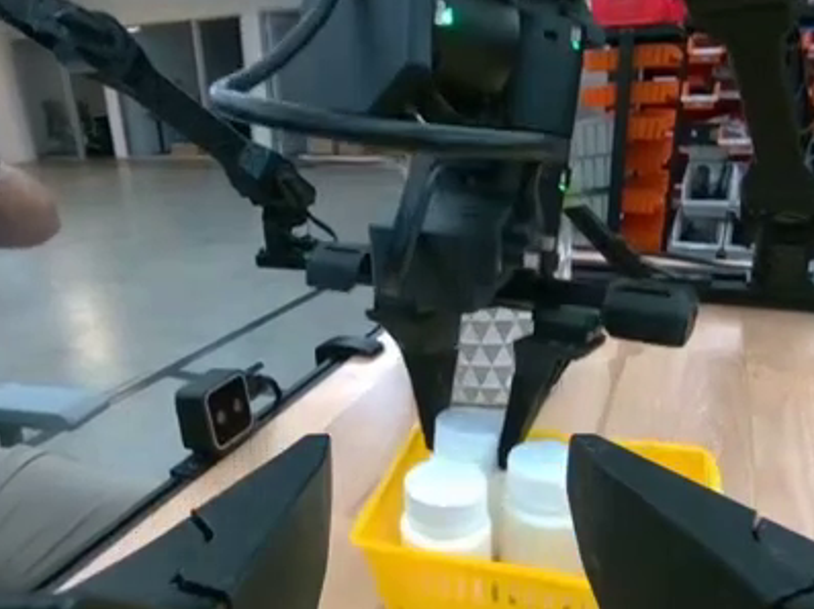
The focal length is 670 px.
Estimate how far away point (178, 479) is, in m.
0.428
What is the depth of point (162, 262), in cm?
368.3
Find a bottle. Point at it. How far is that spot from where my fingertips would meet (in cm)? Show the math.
Where the fingertips would meet: pixel (448, 460), depth: about 10.9 cm
Bottle: pixel (446, 528), depth: about 27.9 cm
Ahead = object depth - fingertip depth = 27.9 - 10.9 = 17.0 cm
Right of the fingertips: about 1.6 cm
Down from the fingertips: about 5.7 cm
Straight-line distance = sqrt(ahead^2 + right^2 + down^2) = sqrt(17.0^2 + 1.6^2 + 5.7^2) = 18.0 cm
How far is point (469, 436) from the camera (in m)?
0.321
